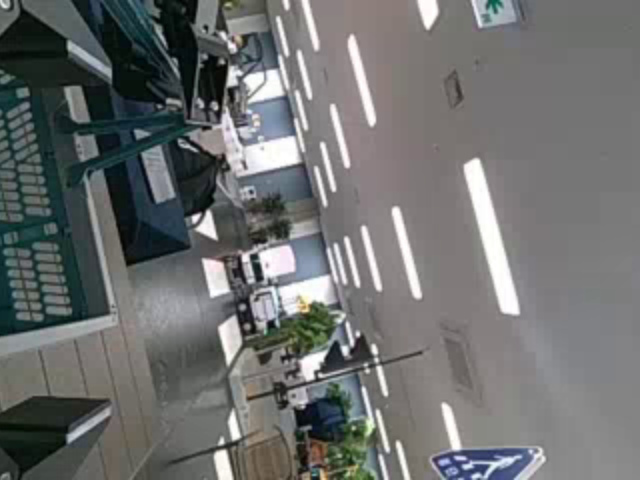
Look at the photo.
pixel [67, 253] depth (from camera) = 358 millimetres
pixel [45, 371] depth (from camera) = 542 millimetres
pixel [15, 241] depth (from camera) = 356 millimetres
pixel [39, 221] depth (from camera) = 358 millimetres
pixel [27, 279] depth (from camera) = 357 millimetres
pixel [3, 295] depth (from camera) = 352 millimetres
